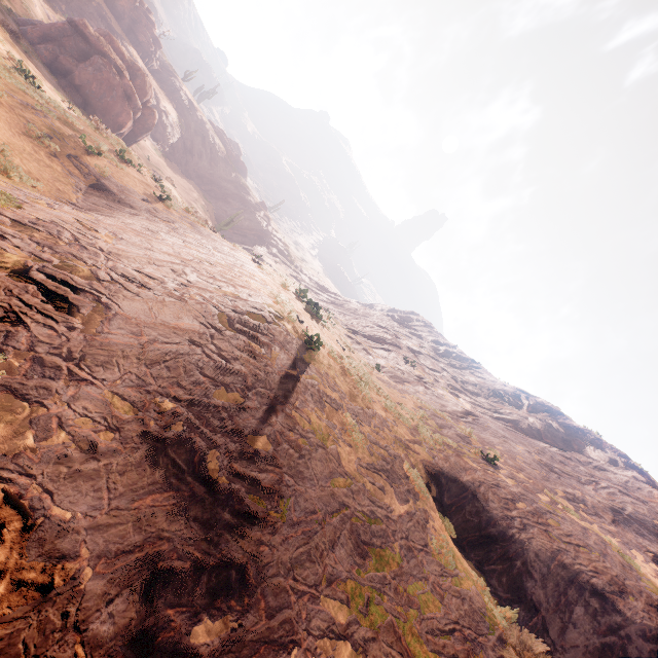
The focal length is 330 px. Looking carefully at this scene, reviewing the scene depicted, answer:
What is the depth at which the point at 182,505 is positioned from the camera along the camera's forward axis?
4523 mm

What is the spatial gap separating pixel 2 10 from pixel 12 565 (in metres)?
32.5

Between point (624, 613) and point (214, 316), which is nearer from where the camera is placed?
point (214, 316)

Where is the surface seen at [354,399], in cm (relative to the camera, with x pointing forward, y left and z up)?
(966, -74, -207)

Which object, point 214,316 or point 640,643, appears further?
point 640,643

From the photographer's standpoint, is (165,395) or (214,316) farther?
(214,316)

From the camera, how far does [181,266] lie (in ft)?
26.4

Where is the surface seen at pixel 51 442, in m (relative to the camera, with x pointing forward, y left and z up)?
(3.86, 3.25, -1.33)

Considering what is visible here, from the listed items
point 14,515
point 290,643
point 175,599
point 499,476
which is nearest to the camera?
point 14,515

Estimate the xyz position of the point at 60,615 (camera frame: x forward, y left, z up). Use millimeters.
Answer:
(3172, 2592, -2761)

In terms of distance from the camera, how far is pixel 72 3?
3647 cm

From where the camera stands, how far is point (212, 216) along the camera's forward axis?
49469 millimetres

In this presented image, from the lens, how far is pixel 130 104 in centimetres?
2522

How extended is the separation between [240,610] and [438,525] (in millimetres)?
5653

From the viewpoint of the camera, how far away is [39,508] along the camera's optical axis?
3484 millimetres

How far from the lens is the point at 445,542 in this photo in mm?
7496

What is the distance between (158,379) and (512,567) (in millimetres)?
10099

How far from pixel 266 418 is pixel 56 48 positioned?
3072 cm

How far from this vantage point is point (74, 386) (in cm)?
438

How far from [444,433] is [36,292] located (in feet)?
45.4

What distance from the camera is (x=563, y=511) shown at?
12484 mm

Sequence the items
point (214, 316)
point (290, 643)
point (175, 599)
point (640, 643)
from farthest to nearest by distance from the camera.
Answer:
1. point (640, 643)
2. point (214, 316)
3. point (290, 643)
4. point (175, 599)

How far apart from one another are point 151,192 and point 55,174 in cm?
435
